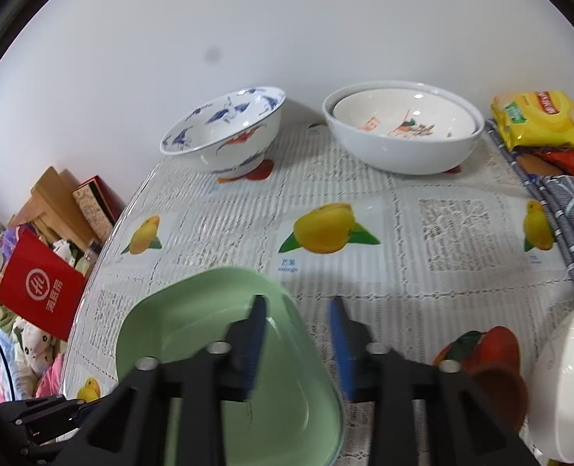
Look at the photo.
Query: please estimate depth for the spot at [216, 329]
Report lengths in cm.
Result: It's roughly 16.9 centimeters from the lens.
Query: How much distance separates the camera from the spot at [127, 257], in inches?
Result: Around 10.9 inches.
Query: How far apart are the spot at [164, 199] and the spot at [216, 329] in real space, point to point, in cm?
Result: About 24.7 centimeters.
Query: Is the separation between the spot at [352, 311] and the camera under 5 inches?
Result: No.
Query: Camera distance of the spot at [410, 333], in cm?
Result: It's 14.5 centimeters away.
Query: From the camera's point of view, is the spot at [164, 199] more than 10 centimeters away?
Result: Yes.
